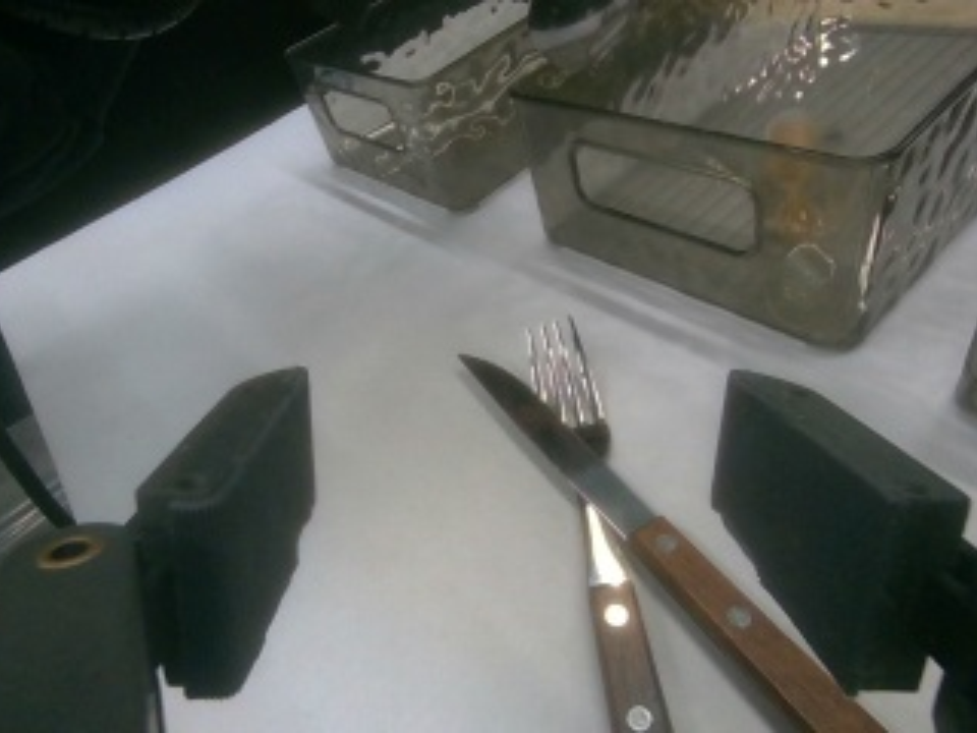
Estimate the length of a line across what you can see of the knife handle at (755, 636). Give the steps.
Actual size: about 1.3 cm
Endpoints: (734, 659), (770, 621)
Size in the image = sqrt((770 - 734)^2 + (659 - 621)^2) = 52 px
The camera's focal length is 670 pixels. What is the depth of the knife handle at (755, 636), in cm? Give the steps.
Depth = focal length * actual size / size in the image = 670 * 1.3 / 52 = 16.8 cm
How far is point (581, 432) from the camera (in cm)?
23.6
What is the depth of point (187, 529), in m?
0.066
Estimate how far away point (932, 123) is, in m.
0.188
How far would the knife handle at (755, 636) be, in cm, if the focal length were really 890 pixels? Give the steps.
Depth = focal length * actual size / size in the image = 890 * 1.3 / 52 = 22.2 cm
